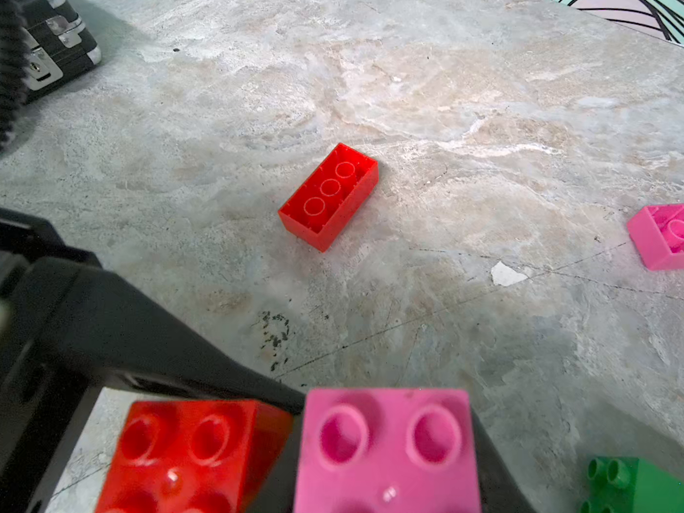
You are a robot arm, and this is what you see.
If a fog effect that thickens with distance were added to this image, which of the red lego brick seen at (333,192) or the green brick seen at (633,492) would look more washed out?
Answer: the red lego brick
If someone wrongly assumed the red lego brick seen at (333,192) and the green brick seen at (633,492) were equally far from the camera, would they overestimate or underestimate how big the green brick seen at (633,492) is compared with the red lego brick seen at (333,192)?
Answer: overestimate
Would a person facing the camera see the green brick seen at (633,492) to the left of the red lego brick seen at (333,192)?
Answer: yes
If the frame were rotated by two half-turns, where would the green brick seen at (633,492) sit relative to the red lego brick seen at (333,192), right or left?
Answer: right
